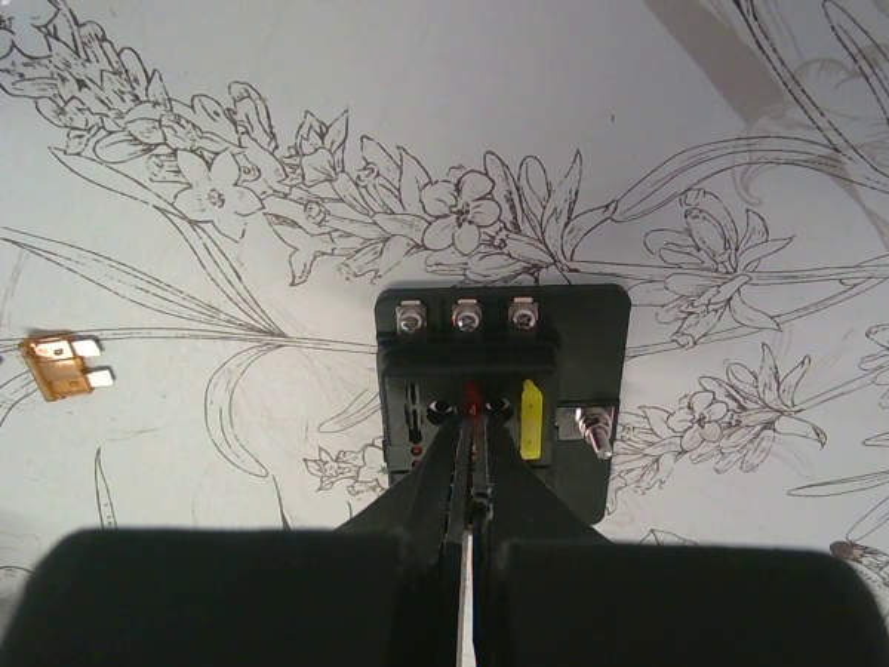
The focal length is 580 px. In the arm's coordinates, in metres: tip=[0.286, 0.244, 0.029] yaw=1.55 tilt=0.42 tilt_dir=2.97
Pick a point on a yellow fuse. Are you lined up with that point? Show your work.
Yellow fuse: pixel (531, 399)
Where the gripper would land: (455, 406)
Gap right in the image ≈ 0.020 m
Gap up in the image ≈ 0.002 m
Image right, in the arm's axes = (cos(yaw), sin(yaw)) = (cos(1.55), sin(1.55)) = (0.021, 1.000)
Image up, in the arm's axes = (-sin(yaw), cos(yaw)) = (-1.000, 0.021)
Move = gap right · image right + gap up · image up = 0.020 · (0.021, 1.000) + 0.002 · (-1.000, 0.021) = (-0.002, 0.020) m
Target = tip + move = (0.286, 0.244) + (-0.002, 0.020) = (0.284, 0.264) m
Distance to move = √((-0.002)² + 0.020²) = 0.02010 m
Lined up (within 0.02 m)? 0.02010 ≥ 0.02, so no
